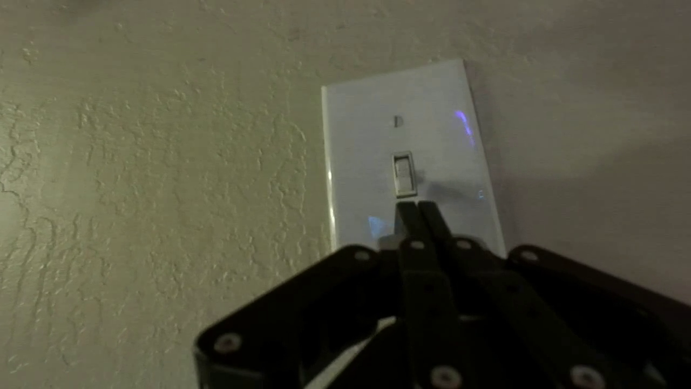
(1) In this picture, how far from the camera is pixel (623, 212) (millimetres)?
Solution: Roughly 175 mm.
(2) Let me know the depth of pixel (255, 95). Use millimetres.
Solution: 242 mm, roughly.
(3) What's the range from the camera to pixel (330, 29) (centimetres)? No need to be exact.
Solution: Roughly 24 cm.
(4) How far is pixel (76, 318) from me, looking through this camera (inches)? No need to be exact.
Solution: It's roughly 9 in from the lens.
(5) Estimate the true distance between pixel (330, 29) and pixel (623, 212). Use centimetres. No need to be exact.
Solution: Somewhere around 19 cm.
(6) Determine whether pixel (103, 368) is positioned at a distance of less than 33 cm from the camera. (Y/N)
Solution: Y
